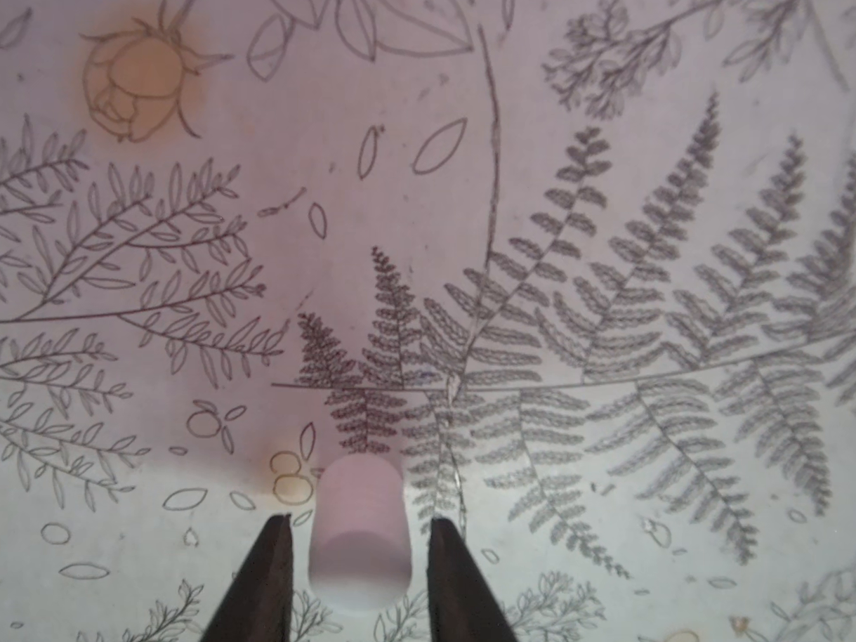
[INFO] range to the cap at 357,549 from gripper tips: 10mm.
